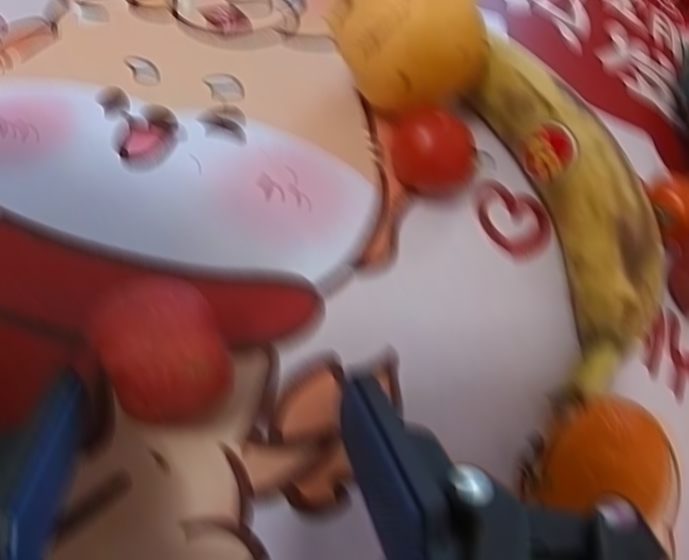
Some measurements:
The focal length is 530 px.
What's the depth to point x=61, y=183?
14.5 cm.
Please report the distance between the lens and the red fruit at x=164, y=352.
10.4 cm.
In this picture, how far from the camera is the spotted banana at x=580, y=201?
16.2 cm.
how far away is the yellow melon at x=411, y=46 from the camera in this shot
14.9 cm.
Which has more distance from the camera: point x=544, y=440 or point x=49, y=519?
Point x=544, y=440.
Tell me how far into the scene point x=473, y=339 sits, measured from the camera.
15.6 cm.
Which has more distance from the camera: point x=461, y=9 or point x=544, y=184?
Point x=544, y=184.
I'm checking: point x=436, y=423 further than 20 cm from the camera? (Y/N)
N.
